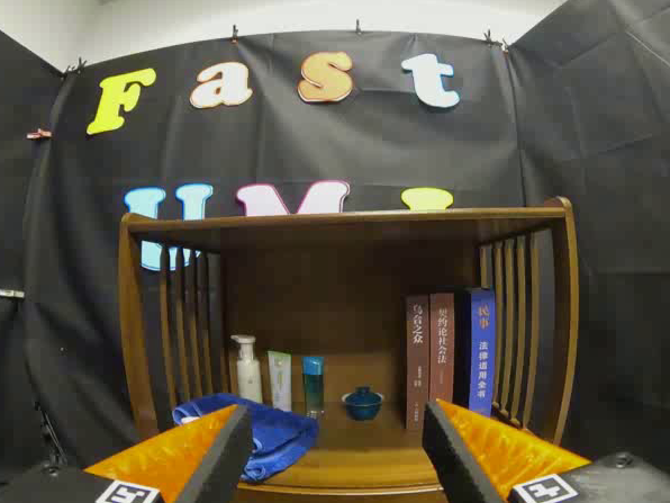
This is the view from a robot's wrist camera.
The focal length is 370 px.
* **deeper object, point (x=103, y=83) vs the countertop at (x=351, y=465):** point (x=103, y=83)
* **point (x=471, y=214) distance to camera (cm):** 40.3
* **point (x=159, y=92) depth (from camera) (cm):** 125.1
